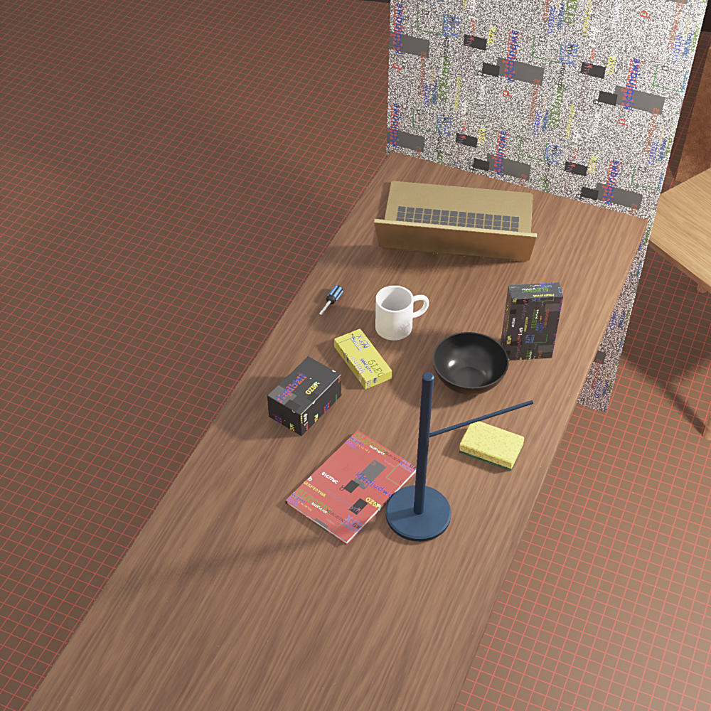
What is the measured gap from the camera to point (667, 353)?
325.6 centimetres

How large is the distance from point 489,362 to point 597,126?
0.584 m

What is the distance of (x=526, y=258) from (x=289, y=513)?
788 mm

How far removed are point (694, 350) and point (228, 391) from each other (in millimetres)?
1256

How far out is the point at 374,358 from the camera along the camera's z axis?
7.625 feet

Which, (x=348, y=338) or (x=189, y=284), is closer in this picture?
(x=348, y=338)

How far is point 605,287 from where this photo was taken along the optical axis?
2.492 meters

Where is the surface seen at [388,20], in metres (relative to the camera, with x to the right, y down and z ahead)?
(0.119, -1.209, 4.352)

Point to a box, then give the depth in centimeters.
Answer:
(531,320), 227.4 centimeters

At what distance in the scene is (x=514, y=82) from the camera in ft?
8.297

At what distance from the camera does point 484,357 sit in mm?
2335

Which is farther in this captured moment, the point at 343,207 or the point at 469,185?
the point at 343,207

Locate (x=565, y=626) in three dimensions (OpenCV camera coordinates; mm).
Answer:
(469, 604, 2696)

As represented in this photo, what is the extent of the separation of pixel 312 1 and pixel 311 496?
278.4 centimetres

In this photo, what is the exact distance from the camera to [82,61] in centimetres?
417.1

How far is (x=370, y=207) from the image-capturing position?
2659mm

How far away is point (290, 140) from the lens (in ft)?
12.719

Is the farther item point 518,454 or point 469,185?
point 469,185
